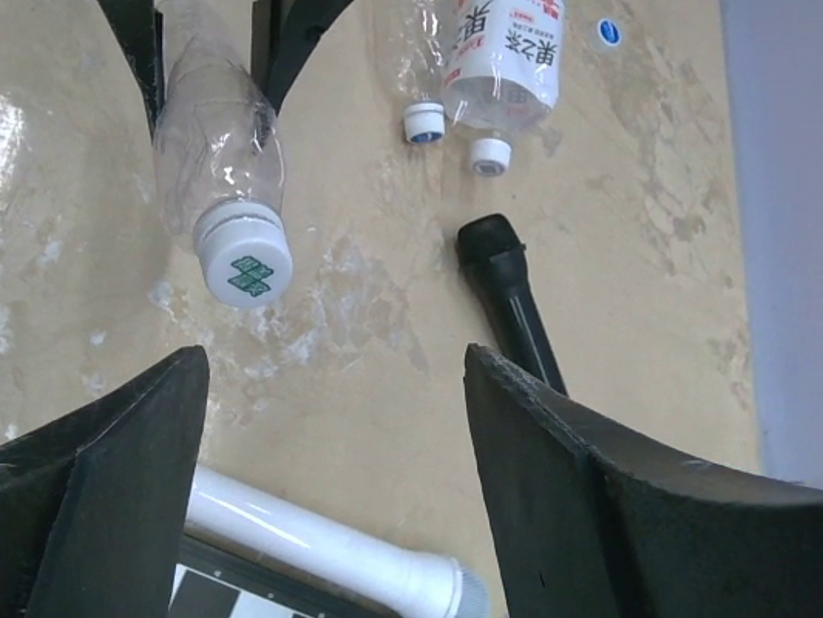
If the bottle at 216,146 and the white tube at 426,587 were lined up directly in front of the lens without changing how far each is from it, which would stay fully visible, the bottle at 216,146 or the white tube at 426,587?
the bottle
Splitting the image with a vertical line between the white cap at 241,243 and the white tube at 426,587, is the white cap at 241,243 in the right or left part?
left
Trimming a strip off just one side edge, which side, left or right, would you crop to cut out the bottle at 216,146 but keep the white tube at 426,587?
left
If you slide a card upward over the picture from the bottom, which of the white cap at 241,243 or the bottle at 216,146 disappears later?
the bottle
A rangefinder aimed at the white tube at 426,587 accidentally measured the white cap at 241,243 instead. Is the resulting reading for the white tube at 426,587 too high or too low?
too low
